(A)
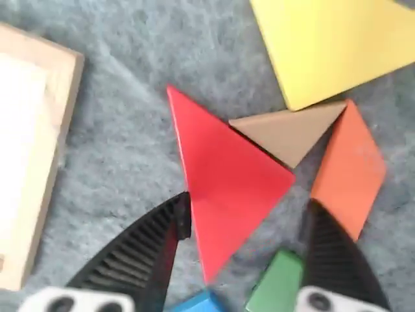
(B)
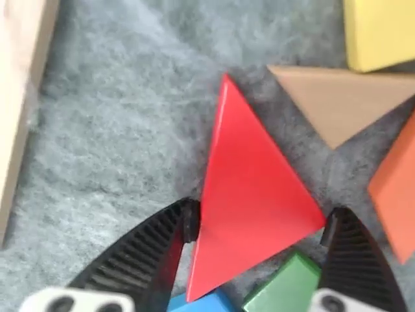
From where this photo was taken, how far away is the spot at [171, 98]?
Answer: The spot at [171, 98] sits about 9.7 cm away.
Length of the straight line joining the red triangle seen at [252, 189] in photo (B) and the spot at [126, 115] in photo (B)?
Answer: Roughly 5.1 cm.
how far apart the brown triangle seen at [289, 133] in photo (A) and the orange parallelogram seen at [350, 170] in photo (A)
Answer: Estimated: 3.2 cm.
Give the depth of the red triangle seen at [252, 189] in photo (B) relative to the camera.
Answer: 10.6 cm.
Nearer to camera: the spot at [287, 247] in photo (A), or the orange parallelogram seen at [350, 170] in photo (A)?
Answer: The orange parallelogram seen at [350, 170] in photo (A) is in front.
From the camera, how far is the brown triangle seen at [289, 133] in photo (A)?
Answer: I'd estimate 12.5 cm.
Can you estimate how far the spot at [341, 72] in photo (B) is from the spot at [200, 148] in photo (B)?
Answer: I get 5.1 cm.
